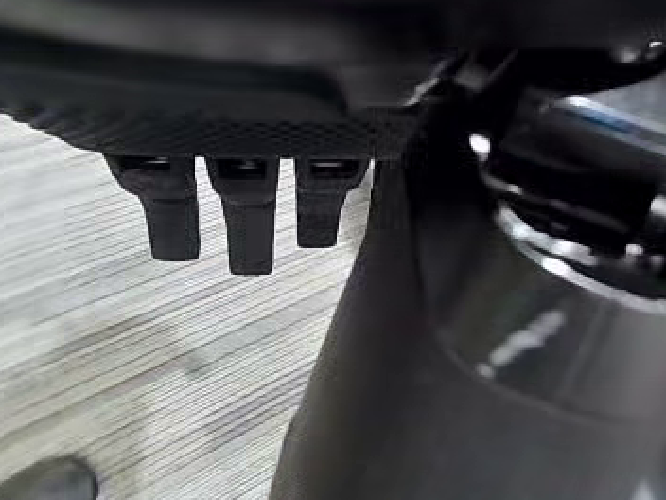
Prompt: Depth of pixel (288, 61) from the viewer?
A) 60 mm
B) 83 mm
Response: A) 60 mm

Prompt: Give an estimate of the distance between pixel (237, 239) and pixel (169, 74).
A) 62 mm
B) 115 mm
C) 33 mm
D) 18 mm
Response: B) 115 mm

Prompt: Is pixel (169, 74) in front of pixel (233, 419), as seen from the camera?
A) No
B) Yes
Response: B) Yes

